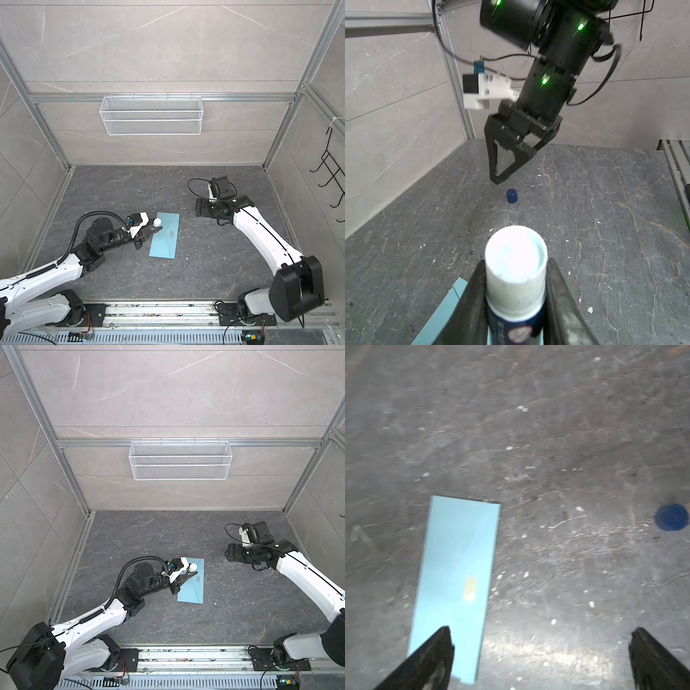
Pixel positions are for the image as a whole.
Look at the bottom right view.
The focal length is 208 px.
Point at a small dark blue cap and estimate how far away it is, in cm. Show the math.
Position in the image: (671, 518)
Opposite edges: (671, 503), (672, 530)
Size in the image = sqrt((672 - 671)**2 + (530 - 503)**2) = 27 px
Actual size ~ 2.6 cm
Distance = focal length * actual size / size in the image = 208 * 2.6 / 27 = 20.0 cm
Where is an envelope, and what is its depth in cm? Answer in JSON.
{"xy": [453, 572], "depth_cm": 28.8}
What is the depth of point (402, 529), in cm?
31.8
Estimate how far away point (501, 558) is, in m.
0.27
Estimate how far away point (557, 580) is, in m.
0.25
